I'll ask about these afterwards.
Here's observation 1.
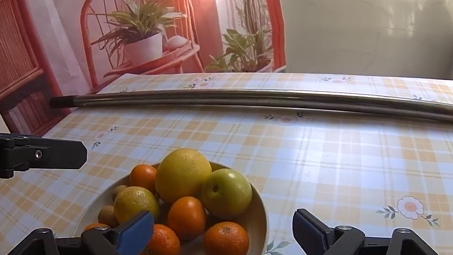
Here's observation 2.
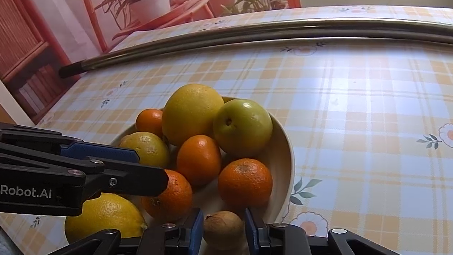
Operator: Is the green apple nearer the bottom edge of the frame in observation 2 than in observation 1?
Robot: no
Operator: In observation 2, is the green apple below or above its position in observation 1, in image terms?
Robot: above
